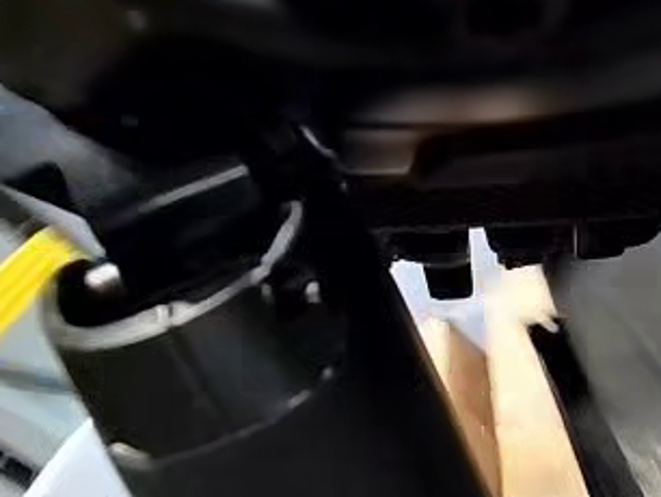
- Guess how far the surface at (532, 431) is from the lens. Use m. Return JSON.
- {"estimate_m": 0.240}
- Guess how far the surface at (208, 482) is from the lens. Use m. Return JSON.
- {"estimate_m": 0.055}
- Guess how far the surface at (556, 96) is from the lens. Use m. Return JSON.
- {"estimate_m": 0.060}
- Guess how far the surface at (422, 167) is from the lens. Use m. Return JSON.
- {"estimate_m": 0.068}
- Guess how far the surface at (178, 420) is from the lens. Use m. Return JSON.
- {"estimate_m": 0.055}
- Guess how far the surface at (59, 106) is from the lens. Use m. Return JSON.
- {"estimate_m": 0.064}
